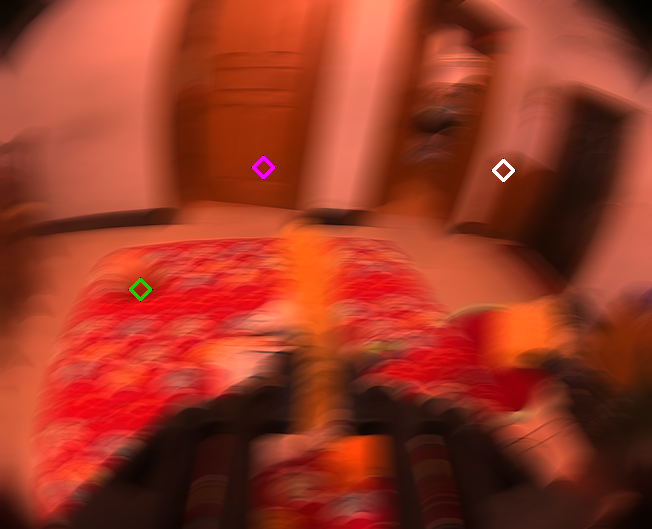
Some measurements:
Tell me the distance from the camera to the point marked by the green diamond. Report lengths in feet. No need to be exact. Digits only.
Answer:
1
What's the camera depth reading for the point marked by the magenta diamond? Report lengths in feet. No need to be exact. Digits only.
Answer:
5
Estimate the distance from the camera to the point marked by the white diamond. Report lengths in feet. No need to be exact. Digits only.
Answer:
5
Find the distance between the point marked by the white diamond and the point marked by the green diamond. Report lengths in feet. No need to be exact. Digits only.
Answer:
8
